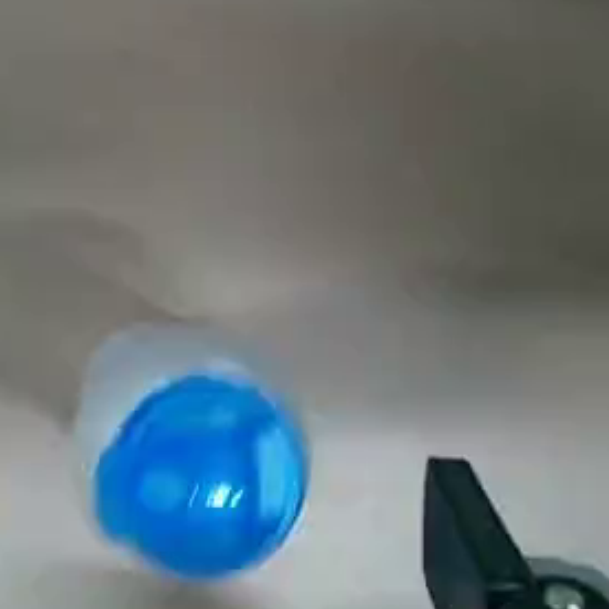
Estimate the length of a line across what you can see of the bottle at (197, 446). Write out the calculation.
Real size ~ 7.0 cm
Endpoints: (89, 474), (298, 421)
Size in pixels = sqrt((298 - 89)**2 + (474 - 421)**2) = 216 px
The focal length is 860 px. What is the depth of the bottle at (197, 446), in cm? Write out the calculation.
Distance = focal length * real size / size in pixels = 860 * 7.0 / 216 = 27.9 cm
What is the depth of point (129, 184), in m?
0.52
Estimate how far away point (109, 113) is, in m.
0.53
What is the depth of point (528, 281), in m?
0.56
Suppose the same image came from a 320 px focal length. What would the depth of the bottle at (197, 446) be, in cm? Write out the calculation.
Distance = focal length * real size / size in pixels = 320 * 7.0 / 216 = 10.4 cm
